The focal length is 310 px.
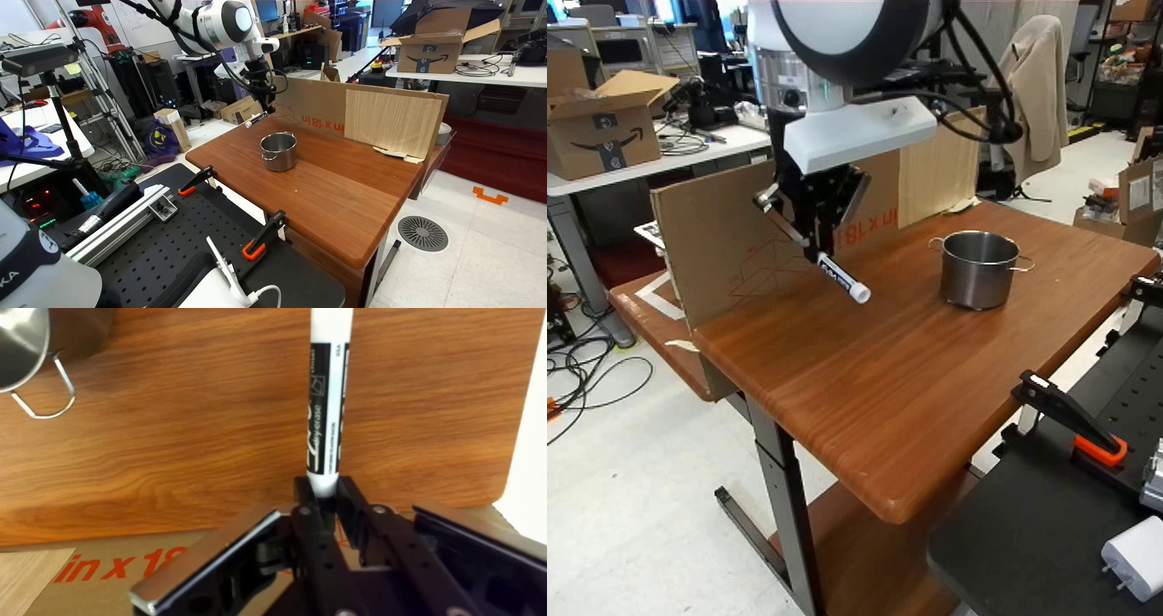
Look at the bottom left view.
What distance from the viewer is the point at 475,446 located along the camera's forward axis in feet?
0.784

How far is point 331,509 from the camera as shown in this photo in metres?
0.161

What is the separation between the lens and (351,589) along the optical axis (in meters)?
0.079

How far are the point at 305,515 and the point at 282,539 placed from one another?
0.017 meters

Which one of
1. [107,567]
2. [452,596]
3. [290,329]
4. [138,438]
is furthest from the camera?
[107,567]

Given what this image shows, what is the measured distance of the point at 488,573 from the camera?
104 mm

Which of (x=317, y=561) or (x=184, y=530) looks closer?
(x=317, y=561)

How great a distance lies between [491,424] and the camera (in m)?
0.230

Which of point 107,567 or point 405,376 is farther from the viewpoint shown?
point 107,567

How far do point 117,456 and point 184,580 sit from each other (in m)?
0.197

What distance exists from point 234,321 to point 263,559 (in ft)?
0.529

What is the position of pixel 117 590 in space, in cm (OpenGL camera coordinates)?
(-12.3, -10.0, -24.6)

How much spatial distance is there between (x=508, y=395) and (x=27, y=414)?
0.352 m

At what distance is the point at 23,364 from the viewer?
201 mm

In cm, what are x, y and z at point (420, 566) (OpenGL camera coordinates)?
(4.2, -3.0, -9.1)

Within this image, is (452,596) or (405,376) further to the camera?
(405,376)

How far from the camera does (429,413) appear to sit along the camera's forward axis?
0.228 metres

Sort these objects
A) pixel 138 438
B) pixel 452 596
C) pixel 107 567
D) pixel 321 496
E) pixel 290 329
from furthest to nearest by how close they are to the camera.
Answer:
pixel 107 567 → pixel 138 438 → pixel 290 329 → pixel 321 496 → pixel 452 596

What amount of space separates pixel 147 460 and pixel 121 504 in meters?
0.054

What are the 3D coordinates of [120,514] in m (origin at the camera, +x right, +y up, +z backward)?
(-0.138, -0.045, -0.279)

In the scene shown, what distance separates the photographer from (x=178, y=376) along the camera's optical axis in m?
0.221

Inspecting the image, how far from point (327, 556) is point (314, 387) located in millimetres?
74

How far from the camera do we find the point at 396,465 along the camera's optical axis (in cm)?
24.8
